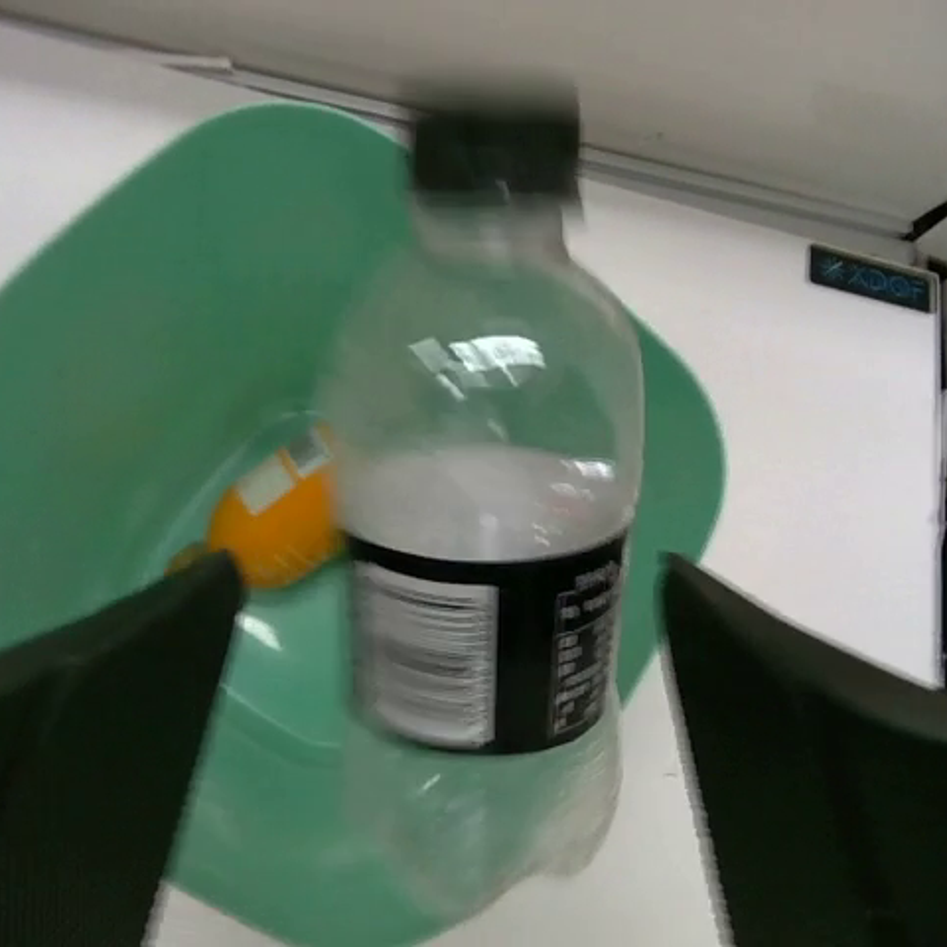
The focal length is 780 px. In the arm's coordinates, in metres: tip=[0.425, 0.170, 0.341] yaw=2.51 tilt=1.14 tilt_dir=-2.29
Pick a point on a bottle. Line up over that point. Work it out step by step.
Bottle: at (521, 561)
Going straight down, the gripper lands at: (447, 571)
Gap right in the picture ≈ 0.014 m
Gap up in the picture ≈ 0.001 m
Picture right, in the arm's axes = (cos(yaw), sin(yaw)) = (cos(2.51), sin(2.51)) = (-0.807, 0.590)
Picture up, in the arm's axes = (-sin(yaw), cos(yaw)) = (-0.590, -0.807)
Move = gap right × picture right + gap up × picture up = 0.014 × (-0.807, 0.590) + 0.001 × (-0.590, -0.807) = (-0.012, 0.007) m
New position = tip + move = (0.425, 0.170) + (-0.012, 0.007) = (0.413, 0.177) m
Distance to move = √((-0.012)² + 0.007²) = 0.014 m
Lined up to begin with (within 0.02 m)? 0.014 < 0.02, so yes
